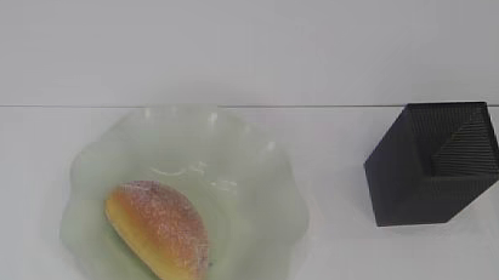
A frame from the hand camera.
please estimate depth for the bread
51.0 cm
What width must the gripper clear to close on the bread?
6.6 cm
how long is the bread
11.0 cm
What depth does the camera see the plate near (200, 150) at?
58.9 cm
